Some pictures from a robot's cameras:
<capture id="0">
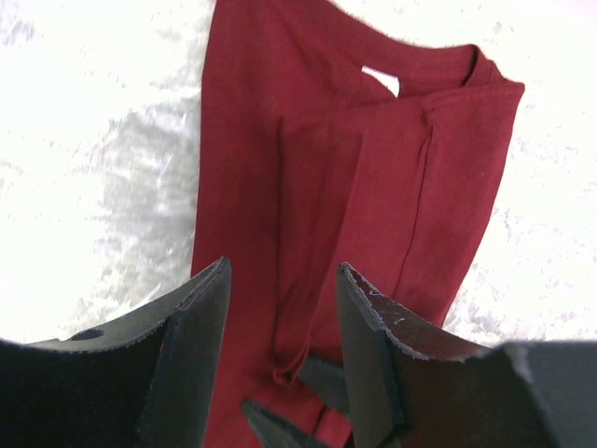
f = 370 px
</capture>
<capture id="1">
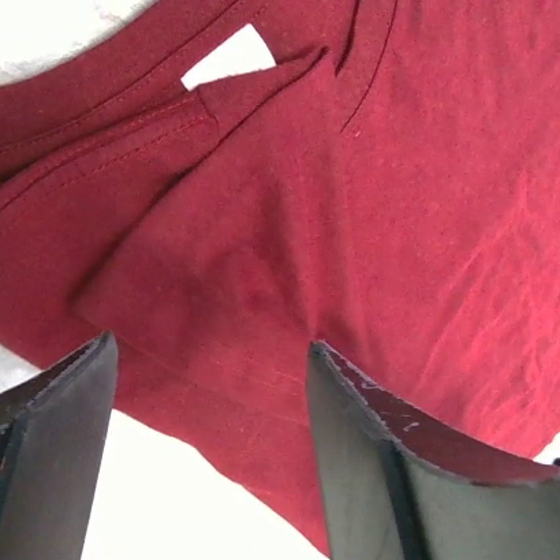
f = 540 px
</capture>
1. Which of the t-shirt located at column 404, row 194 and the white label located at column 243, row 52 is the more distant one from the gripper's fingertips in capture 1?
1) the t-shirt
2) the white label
1
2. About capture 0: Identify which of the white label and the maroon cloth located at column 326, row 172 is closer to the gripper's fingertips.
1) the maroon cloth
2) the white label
1
